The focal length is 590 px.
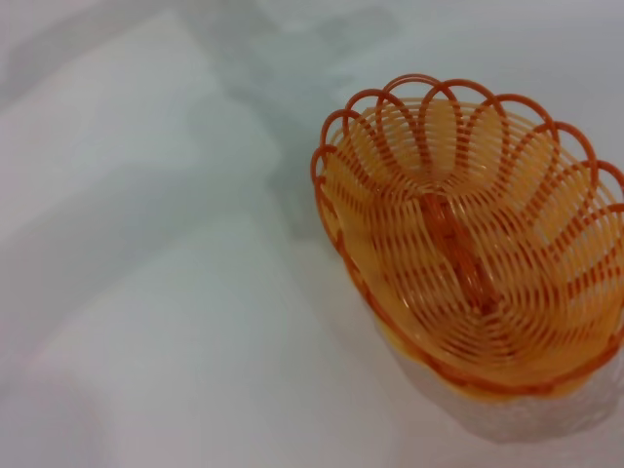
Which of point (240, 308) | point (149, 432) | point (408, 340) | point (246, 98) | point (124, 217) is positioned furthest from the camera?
point (246, 98)

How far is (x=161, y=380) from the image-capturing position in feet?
0.93

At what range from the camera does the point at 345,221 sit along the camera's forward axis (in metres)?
0.28

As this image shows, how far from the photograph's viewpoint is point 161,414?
0.27 meters

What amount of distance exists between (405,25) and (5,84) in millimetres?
314

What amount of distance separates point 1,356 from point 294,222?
16.6 cm

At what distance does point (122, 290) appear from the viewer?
1.047 ft

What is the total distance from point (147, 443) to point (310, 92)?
266 millimetres

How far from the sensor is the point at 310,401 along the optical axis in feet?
0.89

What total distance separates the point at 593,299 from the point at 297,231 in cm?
15.8

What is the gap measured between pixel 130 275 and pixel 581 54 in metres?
0.35

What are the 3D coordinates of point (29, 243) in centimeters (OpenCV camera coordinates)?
(-16.7, 0.4, 34.6)

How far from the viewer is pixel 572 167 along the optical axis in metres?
0.28

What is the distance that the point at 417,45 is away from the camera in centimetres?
46.0

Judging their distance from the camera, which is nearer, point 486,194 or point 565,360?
point 565,360

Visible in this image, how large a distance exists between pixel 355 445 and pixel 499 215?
5.30 inches

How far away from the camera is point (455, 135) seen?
326 mm

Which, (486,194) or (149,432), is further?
(486,194)

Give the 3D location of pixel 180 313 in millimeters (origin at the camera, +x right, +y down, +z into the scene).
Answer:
(-71, 40, 307)

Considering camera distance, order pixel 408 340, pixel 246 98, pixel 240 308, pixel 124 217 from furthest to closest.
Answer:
1. pixel 246 98
2. pixel 124 217
3. pixel 240 308
4. pixel 408 340

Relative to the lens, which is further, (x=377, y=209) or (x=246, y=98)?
(x=246, y=98)

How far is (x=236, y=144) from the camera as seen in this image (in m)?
0.39

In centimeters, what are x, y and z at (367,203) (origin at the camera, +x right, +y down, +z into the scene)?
(2.6, -1.8, 31.2)
